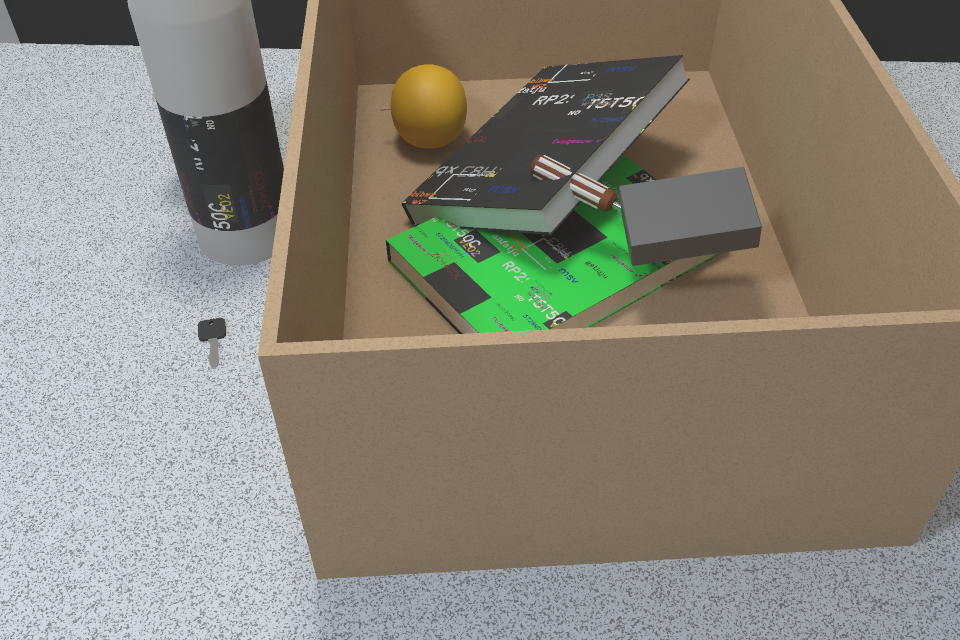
- Quick check: how far is the box at (689, 216) from the key at (212, 337)?
- Around 15.5 inches.
- distance from camera to the box at (689, 216)?
- Around 29.2 inches.
- Which one's further back, the point at (375, 80) or the point at (209, 323)?
- The point at (375, 80).
- Farther one, the point at (454, 557) or the book at (555, 127)?
- The book at (555, 127).
- distance from camera to the screwdriver at (577, 183)?
- Around 30.9 inches.
- Find the depth of the key at (212, 337).
- Around 31.1 inches.
- If I'm looking through this camera, how far away is the point at (698, 299)?
- Around 32.0 inches.
